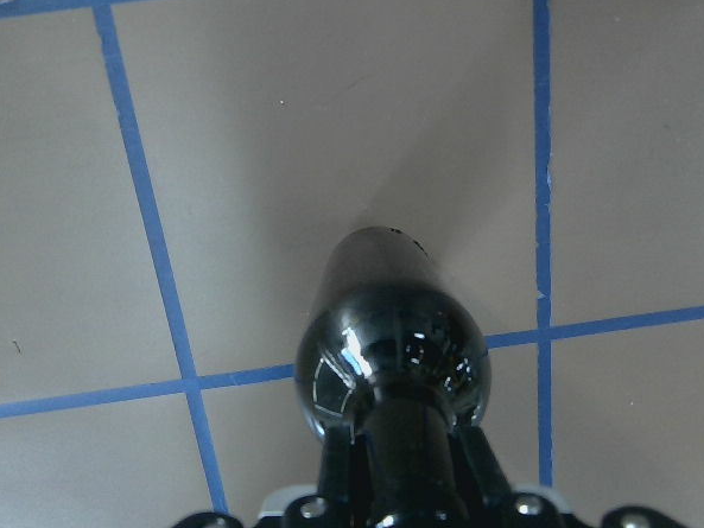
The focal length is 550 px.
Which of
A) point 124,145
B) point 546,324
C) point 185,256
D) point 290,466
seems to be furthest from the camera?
point 290,466

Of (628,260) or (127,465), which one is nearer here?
(628,260)

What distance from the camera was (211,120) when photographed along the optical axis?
0.318 meters

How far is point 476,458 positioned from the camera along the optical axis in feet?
0.456

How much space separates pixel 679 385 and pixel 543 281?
0.137m

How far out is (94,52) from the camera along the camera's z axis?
0.304m

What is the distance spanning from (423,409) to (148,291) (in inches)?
9.74

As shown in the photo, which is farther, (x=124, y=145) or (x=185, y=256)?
(x=185, y=256)

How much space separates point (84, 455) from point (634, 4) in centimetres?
45.2

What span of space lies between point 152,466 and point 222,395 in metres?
0.076

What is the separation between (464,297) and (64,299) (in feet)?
0.836

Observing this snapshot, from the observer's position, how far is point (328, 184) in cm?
33.3

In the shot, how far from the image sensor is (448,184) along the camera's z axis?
0.336 meters

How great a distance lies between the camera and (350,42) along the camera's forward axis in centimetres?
30.8

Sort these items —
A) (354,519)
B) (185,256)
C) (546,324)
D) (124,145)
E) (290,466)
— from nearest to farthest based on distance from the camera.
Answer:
(354,519) → (124,145) → (185,256) → (546,324) → (290,466)

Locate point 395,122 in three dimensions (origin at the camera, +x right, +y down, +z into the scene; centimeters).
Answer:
(2.6, -8.3, 32.3)

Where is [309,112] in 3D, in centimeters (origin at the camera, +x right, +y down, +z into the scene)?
(-2.5, -8.8, 31.9)

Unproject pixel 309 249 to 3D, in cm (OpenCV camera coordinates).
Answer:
(-2.7, -0.9, 34.5)

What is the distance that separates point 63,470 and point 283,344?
18.2 centimetres

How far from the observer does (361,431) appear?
0.150 meters

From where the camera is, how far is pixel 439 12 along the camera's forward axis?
0.306m

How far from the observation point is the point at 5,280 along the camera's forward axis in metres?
0.342

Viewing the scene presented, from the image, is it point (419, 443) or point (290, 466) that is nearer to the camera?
point (419, 443)
